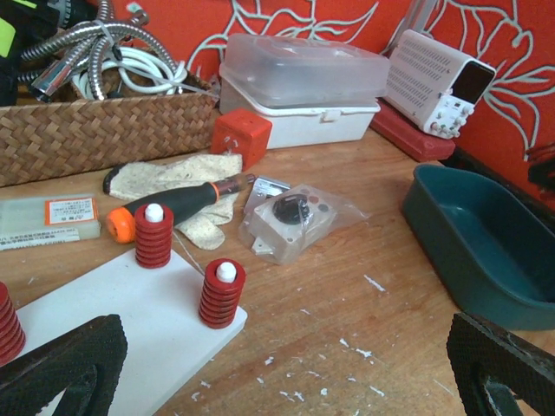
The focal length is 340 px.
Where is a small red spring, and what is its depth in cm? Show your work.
Position in the image: (220, 296)
Endpoints: (202, 290), (239, 296)
Apparent size = √((239 − 202)² + (296 − 290)²) = 37 px
Real size ≈ 2.8 cm
Distance from the camera = focal length × real size ÷ apparent size = 340 × 2.8 ÷ 37 = 25.7 cm
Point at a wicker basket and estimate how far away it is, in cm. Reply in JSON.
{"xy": [58, 139], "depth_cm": 33.4}
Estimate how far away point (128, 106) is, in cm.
36.1
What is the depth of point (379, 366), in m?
0.296
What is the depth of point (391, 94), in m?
0.720
